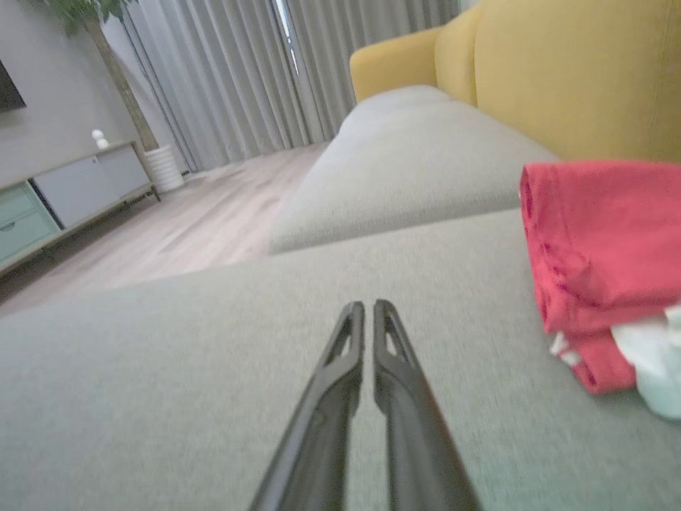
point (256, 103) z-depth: 357.4 cm
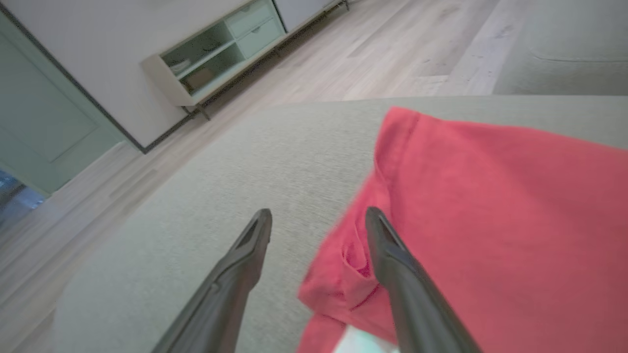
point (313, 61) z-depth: 176.9 cm
